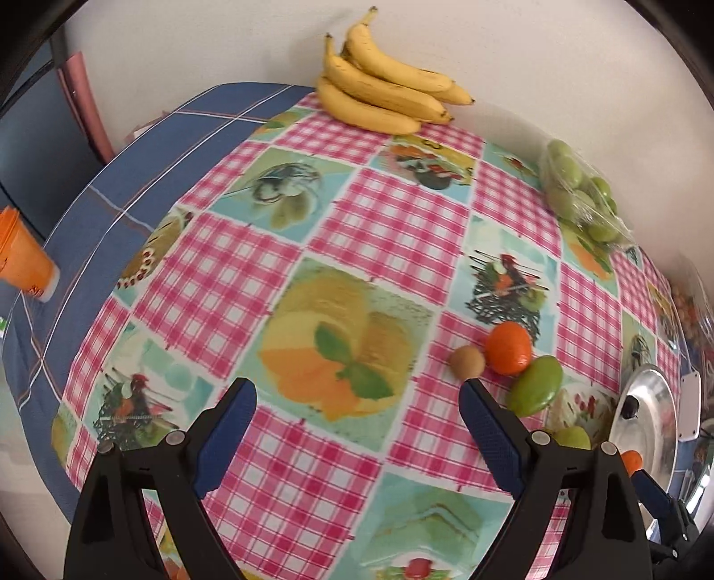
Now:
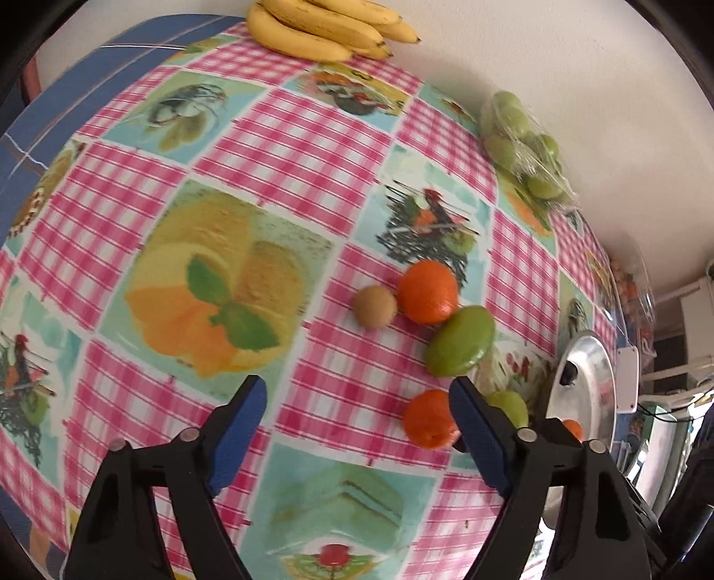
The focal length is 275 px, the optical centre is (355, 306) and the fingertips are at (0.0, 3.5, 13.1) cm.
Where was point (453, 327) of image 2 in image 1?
[529, 375]
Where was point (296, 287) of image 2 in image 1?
[405, 349]
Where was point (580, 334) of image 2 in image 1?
[641, 368]
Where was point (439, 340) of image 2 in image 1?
[517, 387]
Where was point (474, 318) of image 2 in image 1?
[545, 366]
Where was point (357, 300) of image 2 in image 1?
[453, 358]
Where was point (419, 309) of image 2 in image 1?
[502, 363]
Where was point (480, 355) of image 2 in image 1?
[550, 396]
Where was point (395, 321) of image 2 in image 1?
[484, 374]
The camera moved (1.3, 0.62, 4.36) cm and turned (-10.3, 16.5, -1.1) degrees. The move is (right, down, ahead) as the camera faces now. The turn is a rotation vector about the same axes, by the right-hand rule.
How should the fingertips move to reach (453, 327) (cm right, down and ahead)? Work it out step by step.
Match in image 1: (529, 375)
Lens distortion: too large to triangulate
Estimated depth ≈ 15.7 cm
Right of the camera ≈ 5.9 cm
Down from the camera ≈ 1.2 cm
From the fingertips = (right, down, depth) − fingertips = (5.9, 1.2, 15.7) − (0.0, 3.5, 13.1) = (5.9, -2.3, 2.6) cm
Is that point where the fingertips would close? no
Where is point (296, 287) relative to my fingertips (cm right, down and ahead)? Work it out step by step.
Match in image 1: (405, 349)
Lens distortion: too large to triangulate
Estimated depth ≈ 15.6 cm
Right of the camera ≈ -3.5 cm
Down from the camera ≈ -1.1 cm
From the fingertips = (right, down, depth) − fingertips = (-3.5, -1.1, 15.6) − (0.0, 3.5, 13.1) = (-3.5, -4.6, 2.5) cm
Is that point where the fingertips would close? no
